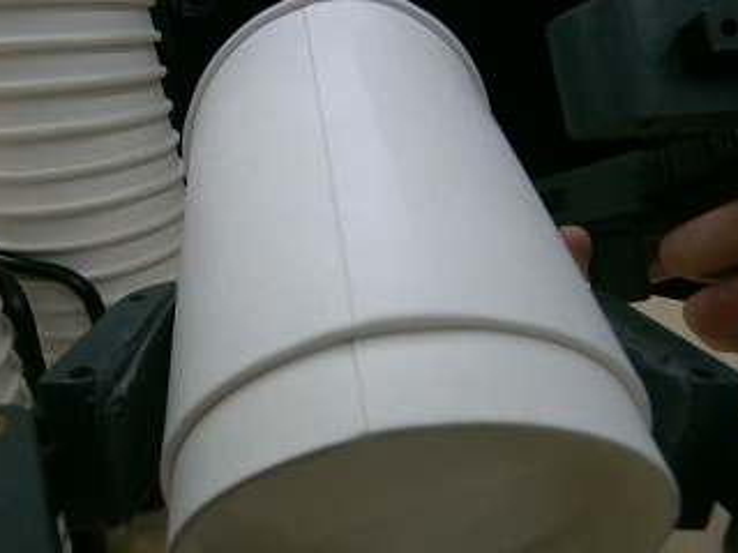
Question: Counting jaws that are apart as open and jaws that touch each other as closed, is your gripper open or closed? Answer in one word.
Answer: Open

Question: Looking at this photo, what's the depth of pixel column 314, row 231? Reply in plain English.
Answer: From the viewpoint of this photo, pixel column 314, row 231 is 0.060 m away.

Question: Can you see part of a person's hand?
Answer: Yes, at the right.

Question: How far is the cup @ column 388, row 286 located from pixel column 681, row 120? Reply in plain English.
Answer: The segment joining the cup @ column 388, row 286 and pixel column 681, row 120 has a length of 0.064 m.

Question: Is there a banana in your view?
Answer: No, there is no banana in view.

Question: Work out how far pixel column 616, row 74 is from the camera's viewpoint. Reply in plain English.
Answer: The distance between the lens and pixel column 616, row 74 is 0.083 m.

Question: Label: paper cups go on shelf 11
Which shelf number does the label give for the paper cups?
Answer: Shelf 11

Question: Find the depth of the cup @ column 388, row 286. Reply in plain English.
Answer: The cup @ column 388, row 286 has a depth from the camera of 0.053 m.

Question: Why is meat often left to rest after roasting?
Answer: Resting helps the meat keep more of its juices when it is cut.

